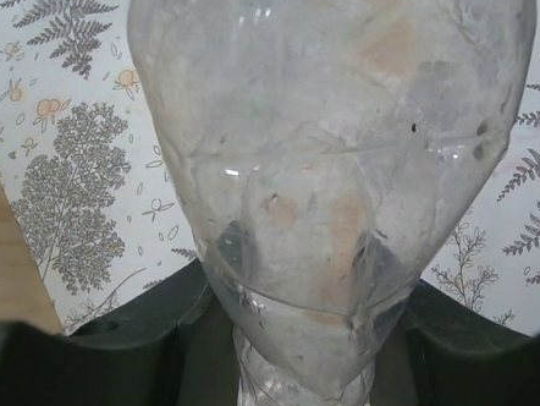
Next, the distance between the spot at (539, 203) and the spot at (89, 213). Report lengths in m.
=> ~0.268 m
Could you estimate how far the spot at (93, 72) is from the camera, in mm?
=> ~321 mm
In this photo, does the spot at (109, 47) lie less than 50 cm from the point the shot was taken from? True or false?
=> True
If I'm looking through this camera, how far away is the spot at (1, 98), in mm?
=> ~334 mm
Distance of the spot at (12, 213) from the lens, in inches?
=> ~12.7 in
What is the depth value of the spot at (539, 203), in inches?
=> ~10.0 in
